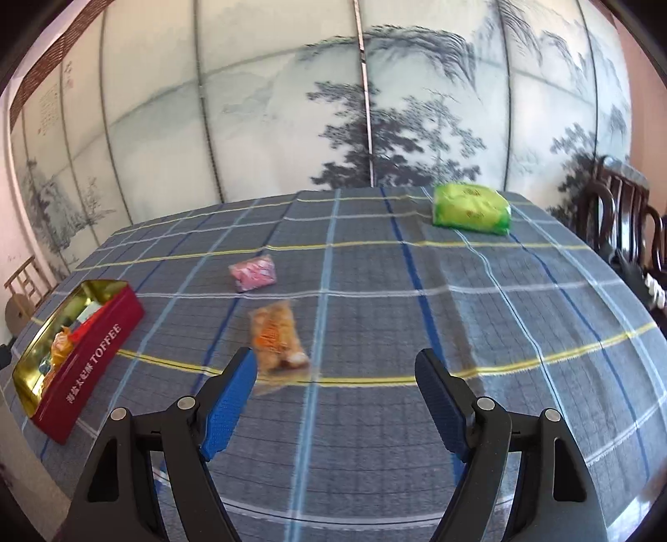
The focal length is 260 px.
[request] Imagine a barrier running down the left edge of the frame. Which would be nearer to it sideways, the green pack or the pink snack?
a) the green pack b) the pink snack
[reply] b) the pink snack
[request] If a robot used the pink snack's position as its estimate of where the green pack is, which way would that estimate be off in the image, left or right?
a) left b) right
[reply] a) left
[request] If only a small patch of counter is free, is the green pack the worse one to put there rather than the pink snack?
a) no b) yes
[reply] b) yes
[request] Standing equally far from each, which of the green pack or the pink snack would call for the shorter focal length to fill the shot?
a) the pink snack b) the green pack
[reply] b) the green pack
